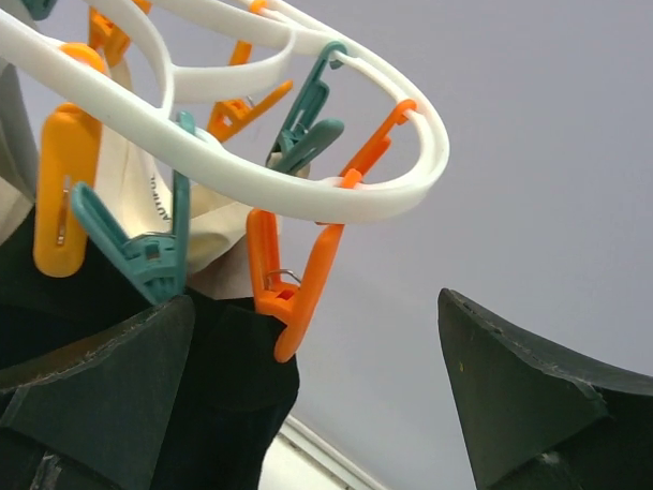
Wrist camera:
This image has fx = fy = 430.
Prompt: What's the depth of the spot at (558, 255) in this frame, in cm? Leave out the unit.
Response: 36.5

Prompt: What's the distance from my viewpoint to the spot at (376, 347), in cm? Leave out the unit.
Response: 48.4

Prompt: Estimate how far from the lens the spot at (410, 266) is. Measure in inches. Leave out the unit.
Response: 16.8

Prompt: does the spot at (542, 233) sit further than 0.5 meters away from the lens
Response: No

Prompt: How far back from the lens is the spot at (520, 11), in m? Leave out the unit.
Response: 0.313

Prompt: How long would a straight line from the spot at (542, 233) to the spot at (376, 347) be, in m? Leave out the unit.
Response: 0.218

